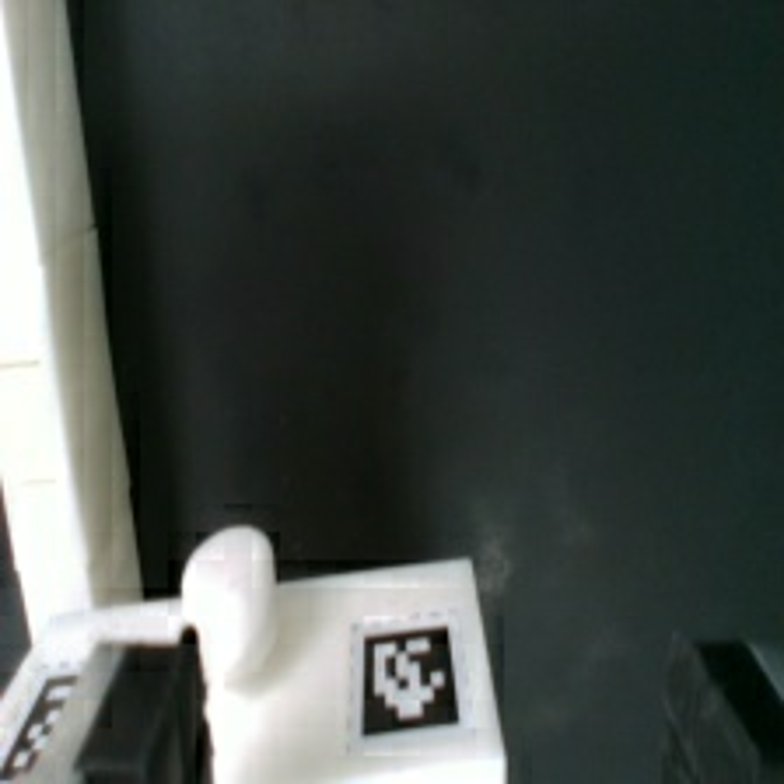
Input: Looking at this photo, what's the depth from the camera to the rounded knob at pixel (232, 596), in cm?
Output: 11 cm
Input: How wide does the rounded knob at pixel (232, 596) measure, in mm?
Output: 19 mm
